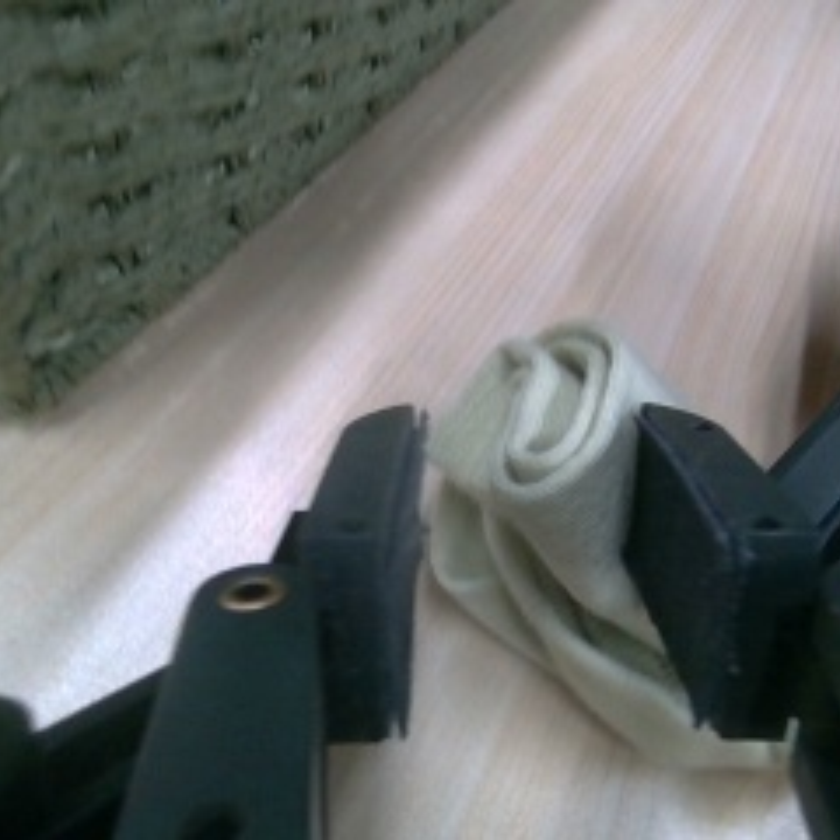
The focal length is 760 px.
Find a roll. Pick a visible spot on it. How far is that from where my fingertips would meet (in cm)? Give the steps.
Where the fingertips would meet: at (521, 470), depth ≈ 11.4 cm
Roll: at (554, 421), depth ≈ 9.9 cm
Forward = object depth - fingertip depth = 9.9 - 11.4 = -1.5 cm
Right of the fingertips ≈ 0.3 cm
Down from the fingertips ≈ -0.7 cm
Total distance = √(forward² + right² + down²) = √((-1.5)² + 0.3² + (-0.7)²) = 1.7 cm
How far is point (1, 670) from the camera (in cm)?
10.8
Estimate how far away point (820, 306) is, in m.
0.208
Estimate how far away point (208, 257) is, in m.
0.150
